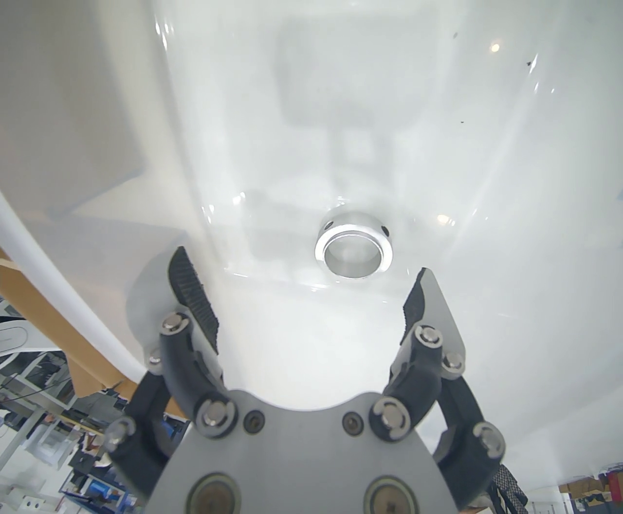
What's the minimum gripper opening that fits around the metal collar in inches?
1.9in
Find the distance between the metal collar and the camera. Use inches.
6.2in
